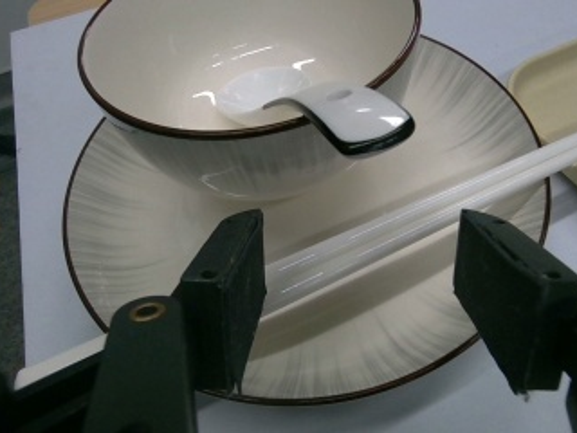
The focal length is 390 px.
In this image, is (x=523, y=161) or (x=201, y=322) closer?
(x=201, y=322)

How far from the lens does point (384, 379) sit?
0.106m

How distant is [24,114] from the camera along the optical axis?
0.768ft

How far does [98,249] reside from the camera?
15.0 centimetres

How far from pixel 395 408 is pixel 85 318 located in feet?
0.402

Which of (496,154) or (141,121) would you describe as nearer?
(141,121)

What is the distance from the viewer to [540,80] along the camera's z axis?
0.191 metres

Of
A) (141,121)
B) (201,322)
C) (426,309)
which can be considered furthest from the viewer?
(426,309)

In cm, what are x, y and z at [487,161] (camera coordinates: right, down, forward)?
(8.3, -2.3, 15.6)

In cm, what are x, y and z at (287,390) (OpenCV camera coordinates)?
(0.0, 5.1, 11.6)

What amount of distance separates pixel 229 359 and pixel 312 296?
80 mm

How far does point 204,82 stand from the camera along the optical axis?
171mm

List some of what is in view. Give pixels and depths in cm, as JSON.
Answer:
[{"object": "white spoon", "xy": [343, 109], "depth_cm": 8.4}, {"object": "plate", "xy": [143, 244], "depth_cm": 16.2}, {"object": "bowl", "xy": [244, 154], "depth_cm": 10.9}]

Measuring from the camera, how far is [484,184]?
117 mm

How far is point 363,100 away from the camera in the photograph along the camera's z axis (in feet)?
0.279

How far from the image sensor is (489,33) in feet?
0.727

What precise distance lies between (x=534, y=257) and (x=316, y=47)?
0.136 m
